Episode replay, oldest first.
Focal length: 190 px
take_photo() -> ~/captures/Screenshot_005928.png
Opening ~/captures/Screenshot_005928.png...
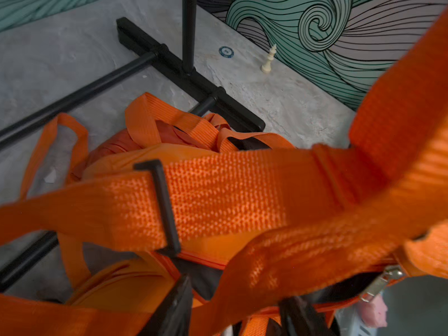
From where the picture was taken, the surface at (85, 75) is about 15.3 inches away.
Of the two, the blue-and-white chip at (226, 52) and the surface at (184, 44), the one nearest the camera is the surface at (184, 44).
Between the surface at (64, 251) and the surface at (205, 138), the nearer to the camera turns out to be the surface at (64, 251).
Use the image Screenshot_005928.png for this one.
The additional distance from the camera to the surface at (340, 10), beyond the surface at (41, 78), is 3.5 inches.
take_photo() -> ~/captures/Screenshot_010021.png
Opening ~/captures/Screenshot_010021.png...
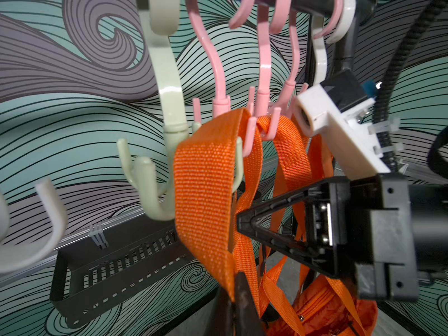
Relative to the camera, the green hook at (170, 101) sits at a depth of 4.1 inches.
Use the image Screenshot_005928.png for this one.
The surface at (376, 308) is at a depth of 10.0 inches.
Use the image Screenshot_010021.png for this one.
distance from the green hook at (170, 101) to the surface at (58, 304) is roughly 13.3 inches
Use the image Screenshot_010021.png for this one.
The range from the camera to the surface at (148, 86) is 15.5 inches.
